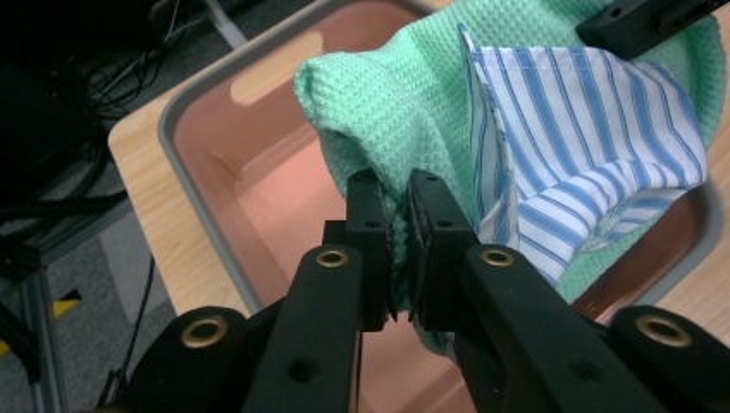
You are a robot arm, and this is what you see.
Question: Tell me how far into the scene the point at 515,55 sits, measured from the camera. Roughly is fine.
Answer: I'd say 5 inches.

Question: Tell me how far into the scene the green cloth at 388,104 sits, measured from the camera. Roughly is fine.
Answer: I'd say 4 inches.

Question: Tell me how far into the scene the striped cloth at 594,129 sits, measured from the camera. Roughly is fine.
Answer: I'd say 5 inches.

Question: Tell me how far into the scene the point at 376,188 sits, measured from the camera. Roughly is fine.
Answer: I'd say 4 inches.

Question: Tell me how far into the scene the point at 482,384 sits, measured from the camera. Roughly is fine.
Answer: I'd say 3 inches.

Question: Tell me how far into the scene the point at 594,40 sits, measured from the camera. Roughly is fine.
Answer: I'd say 5 inches.

